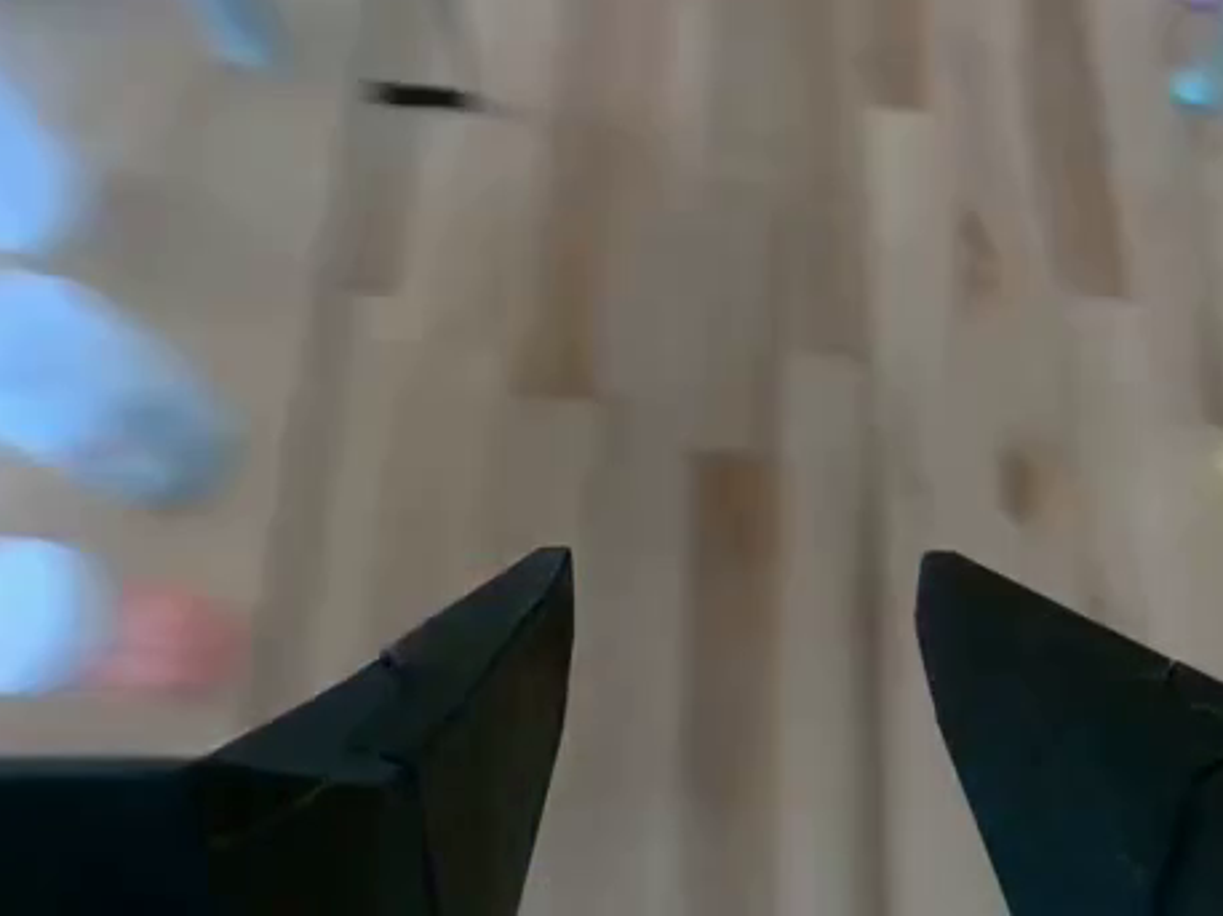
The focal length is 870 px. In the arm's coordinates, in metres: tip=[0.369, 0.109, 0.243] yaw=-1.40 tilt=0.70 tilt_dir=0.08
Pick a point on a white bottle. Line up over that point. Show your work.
White bottle: at (22, 356)
Spot straight below the gripper: (668, 706)
Offset right in the picture: about -0.153 m
Offset up in the picture: about 0.065 m
Picture right, in the arm's axes = (cos(yaw), sin(yaw)) = (cos(-1.40), sin(-1.40)) = (0.170, -0.985)
Picture up, in the arm's axes = (-sin(yaw), cos(yaw)) = (0.985, 0.170)
Move = offset right * picture right + offset up * picture up = -0.153 * (0.170, -0.985) + 0.065 * (0.985, 0.170) = (0.038, 0.162) m
Target = tip + move = (0.369, 0.109) + (0.038, 0.162) = (0.407, 0.271) m
Length of the move = sqrt(0.038^2 + 0.162^2) = 0.166 m
Lined up before moving (within 0.02 m)? 0.166 >= 0.02, so no
